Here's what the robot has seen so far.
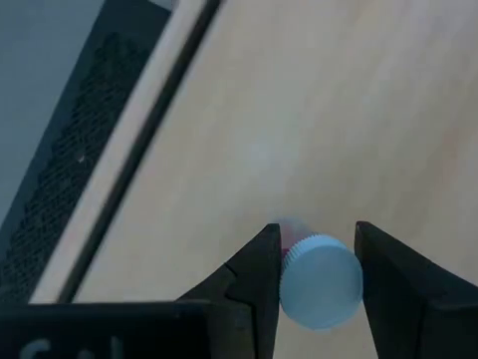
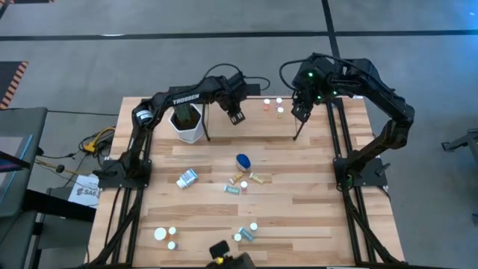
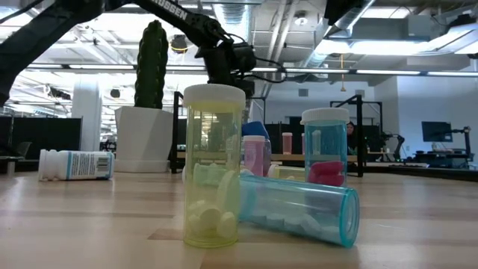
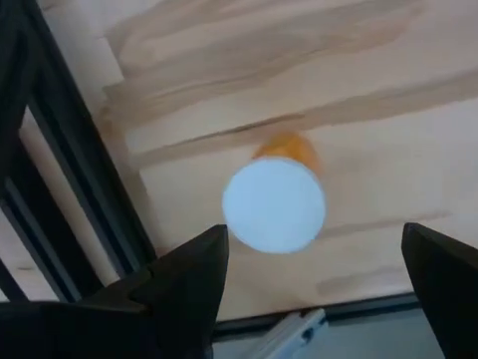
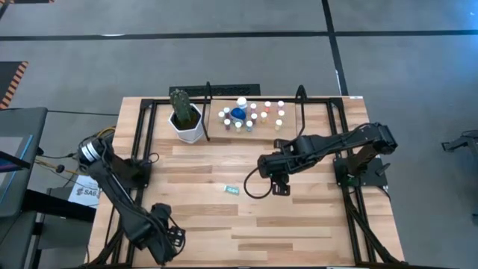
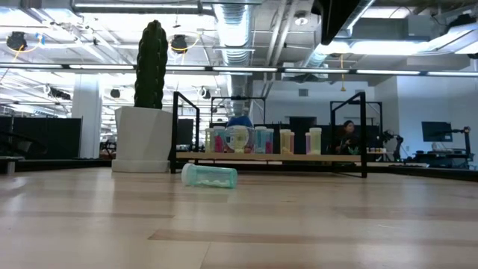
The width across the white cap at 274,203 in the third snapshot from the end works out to 4.6 cm.
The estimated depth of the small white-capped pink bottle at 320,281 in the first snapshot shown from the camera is 9.3 cm.
